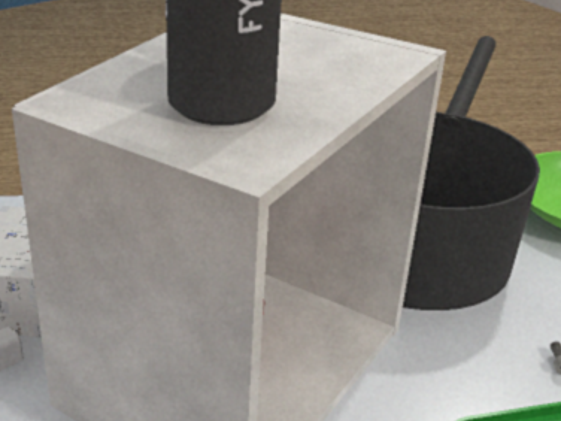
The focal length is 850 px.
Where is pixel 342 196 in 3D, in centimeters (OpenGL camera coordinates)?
(5.3, 1.2, -75.1)

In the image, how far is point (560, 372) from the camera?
75.8 cm

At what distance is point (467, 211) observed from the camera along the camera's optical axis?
2.512 ft

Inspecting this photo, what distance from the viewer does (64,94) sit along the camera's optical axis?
0.565 m

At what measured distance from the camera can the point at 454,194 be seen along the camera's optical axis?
3.164 ft

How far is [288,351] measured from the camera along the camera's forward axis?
0.747 m

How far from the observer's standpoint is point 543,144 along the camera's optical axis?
2799 millimetres

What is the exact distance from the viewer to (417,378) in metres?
0.745

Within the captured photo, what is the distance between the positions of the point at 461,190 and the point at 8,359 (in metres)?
0.517

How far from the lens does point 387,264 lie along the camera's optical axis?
75.9 centimetres

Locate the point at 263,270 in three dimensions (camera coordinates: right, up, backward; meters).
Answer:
(-0.010, -0.035, -0.499)

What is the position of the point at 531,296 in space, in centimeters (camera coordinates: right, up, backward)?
(24.1, -8.3, -85.5)

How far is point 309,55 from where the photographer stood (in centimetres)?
64.0

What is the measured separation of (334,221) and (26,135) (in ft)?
1.029
